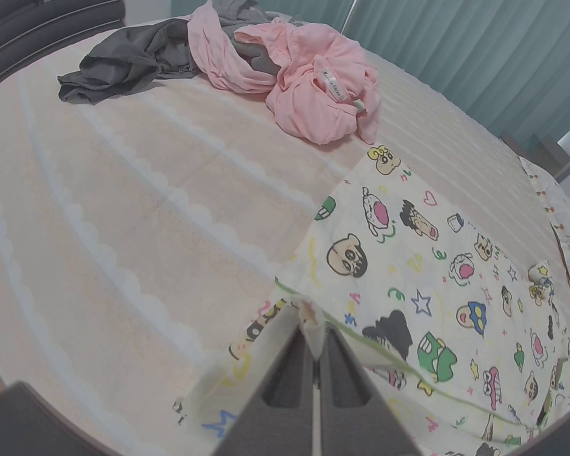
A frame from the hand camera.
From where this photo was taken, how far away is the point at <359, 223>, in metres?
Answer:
0.208 metres
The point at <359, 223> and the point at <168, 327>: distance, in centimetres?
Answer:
18.7 centimetres
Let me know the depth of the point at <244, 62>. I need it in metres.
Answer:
0.242 metres
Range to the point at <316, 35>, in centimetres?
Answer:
22.6 centimetres
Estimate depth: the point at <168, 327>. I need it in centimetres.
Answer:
13.0 centimetres
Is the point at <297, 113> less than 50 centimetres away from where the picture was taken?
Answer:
yes
